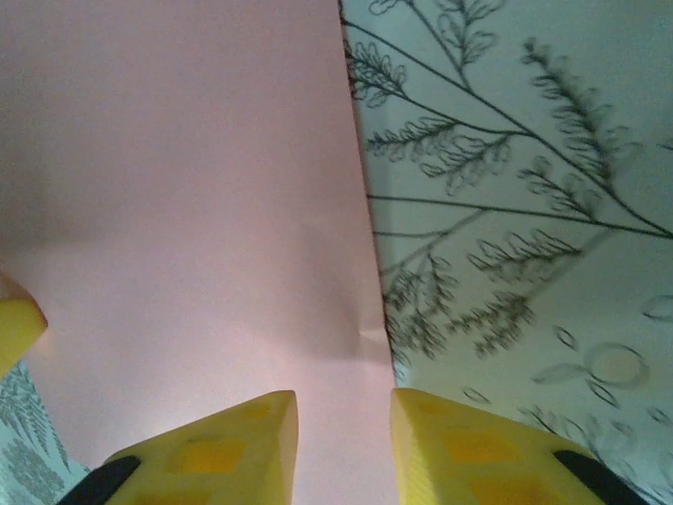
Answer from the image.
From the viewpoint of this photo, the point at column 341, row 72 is three inches away.
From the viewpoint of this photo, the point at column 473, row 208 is three inches away.
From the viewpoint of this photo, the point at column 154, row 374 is six inches away.
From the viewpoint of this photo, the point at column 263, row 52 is three inches away.
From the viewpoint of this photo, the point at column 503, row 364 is three inches away.
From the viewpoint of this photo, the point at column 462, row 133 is three inches away.
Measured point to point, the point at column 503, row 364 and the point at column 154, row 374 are five inches apart.
